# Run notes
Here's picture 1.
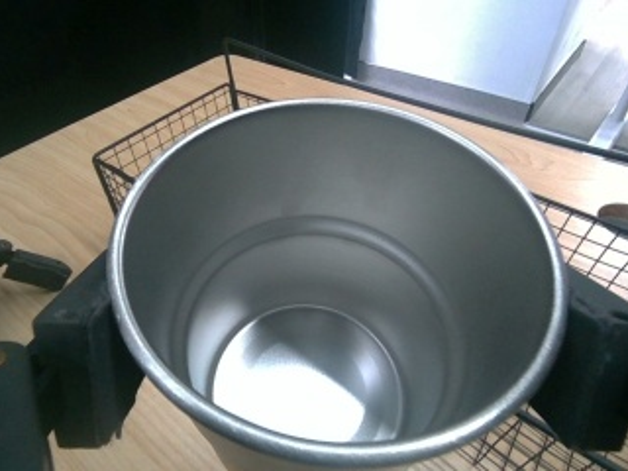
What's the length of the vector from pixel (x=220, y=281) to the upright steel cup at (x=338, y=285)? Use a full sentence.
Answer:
The real-world distance between pixel (x=220, y=281) and the upright steel cup at (x=338, y=285) is approximately 3.7 cm.
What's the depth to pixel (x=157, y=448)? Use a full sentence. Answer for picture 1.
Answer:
Along the camera's viewing axis, pixel (x=157, y=448) is 22.8 cm out.
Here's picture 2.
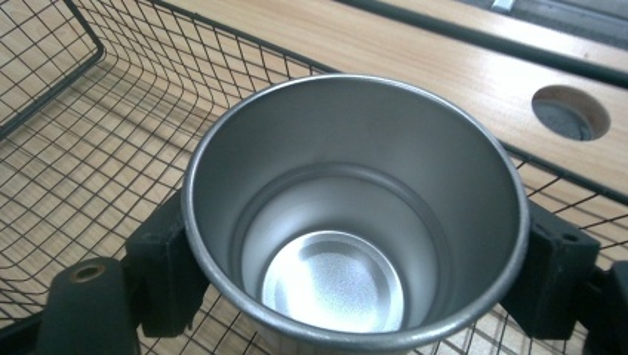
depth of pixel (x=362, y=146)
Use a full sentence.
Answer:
The range from the camera to pixel (x=362, y=146) is 10.9 cm.
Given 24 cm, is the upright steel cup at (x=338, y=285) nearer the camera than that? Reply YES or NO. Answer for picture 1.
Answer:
YES
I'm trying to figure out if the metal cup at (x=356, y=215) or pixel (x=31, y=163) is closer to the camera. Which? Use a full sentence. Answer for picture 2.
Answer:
Depth-wise, of the metal cup at (x=356, y=215) and pixel (x=31, y=163), the nearer is the metal cup at (x=356, y=215).
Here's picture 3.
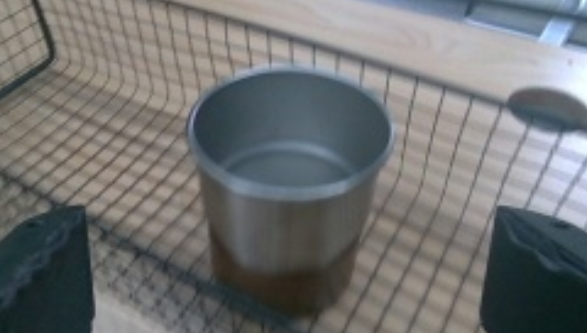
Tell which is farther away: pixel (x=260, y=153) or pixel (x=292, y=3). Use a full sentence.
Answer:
Of pixel (x=260, y=153) and pixel (x=292, y=3), the more remote from the camera is pixel (x=292, y=3).
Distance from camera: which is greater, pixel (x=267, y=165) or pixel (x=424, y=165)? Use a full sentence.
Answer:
Ranking pixel (x=267, y=165) and pixel (x=424, y=165) by depth, the farther comes out as pixel (x=424, y=165).
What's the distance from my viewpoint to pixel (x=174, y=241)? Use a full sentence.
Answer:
Pixel (x=174, y=241) has a depth from the camera of 26.8 cm.
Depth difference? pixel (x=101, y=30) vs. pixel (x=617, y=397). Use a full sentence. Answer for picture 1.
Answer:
Behind pixel (x=617, y=397), at a greater camera distance, sits pixel (x=101, y=30), by 98.3 cm.
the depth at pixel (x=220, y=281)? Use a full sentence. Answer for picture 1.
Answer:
The distance from the camera to pixel (x=220, y=281) is 11.2 cm.
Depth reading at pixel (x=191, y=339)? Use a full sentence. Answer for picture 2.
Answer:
Relative to the camera, pixel (x=191, y=339) sits at a depth of 15.4 cm.
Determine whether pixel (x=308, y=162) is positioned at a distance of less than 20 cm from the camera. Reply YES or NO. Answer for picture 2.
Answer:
YES
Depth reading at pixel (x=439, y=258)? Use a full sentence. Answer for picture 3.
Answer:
Pixel (x=439, y=258) appears at a camera distance of 26.5 cm.
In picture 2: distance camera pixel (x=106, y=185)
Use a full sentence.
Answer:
From the lens, pixel (x=106, y=185) is about 19.7 cm away.
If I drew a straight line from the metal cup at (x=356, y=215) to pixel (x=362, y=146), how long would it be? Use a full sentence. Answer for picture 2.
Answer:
The direct distance between the metal cup at (x=356, y=215) and pixel (x=362, y=146) works out to 3.2 cm.
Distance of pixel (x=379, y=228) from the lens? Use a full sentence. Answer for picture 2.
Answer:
Looking through the camera, pixel (x=379, y=228) is about 12.6 cm away.
